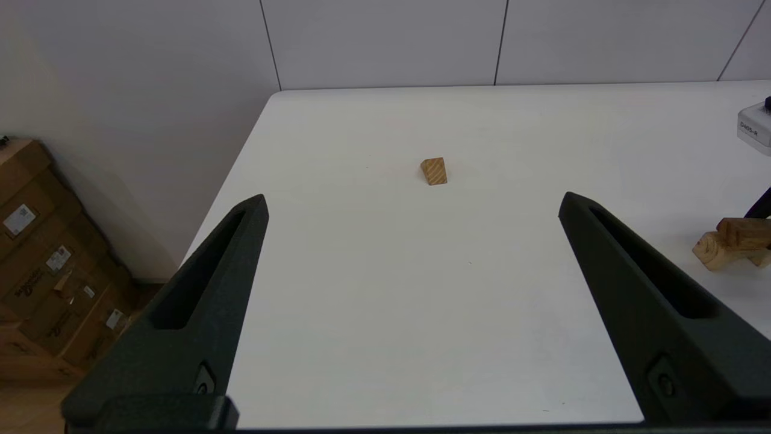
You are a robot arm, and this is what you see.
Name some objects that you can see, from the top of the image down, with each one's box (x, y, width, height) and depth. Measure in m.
1. brown cardboard box: [0, 139, 51, 66], 0.868 m
2. small wooden block: [420, 157, 28, 28], 0.508 m
3. brown cardboard box: [0, 170, 67, 90], 0.884 m
4. brown cardboard box: [0, 193, 81, 128], 0.863 m
5. brown cardboard box: [0, 214, 107, 105], 1.040 m
6. small wooden block: [717, 218, 54, 32], 0.366 m
7. small wooden block: [692, 232, 63, 39], 0.388 m
8. brown cardboard box: [61, 286, 70, 85], 1.133 m
9. brown cardboard box: [19, 292, 76, 64], 0.971 m
10. brown cardboard box: [0, 356, 84, 24], 1.012 m

